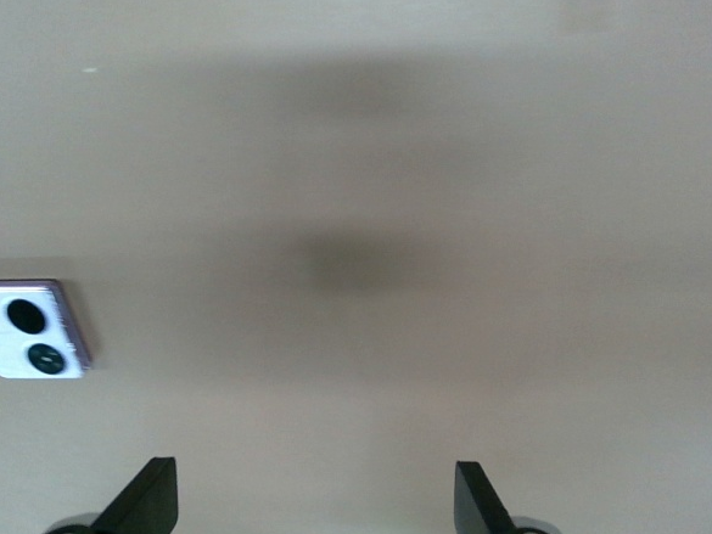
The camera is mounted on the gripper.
Q: Which direction, up or down in its own view, must the hand go to point right at the lilac-white flip phone @ 26,330?
A: The answer is up.
Q: what sideways move puts the gripper in line with the lilac-white flip phone @ 26,330?
A: Roughly 23.9 cm to the left for the lilac-white flip phone @ 26,330.
Q: Depth reading at the lilac-white flip phone @ 26,330?
A: It's about 36.2 cm away.
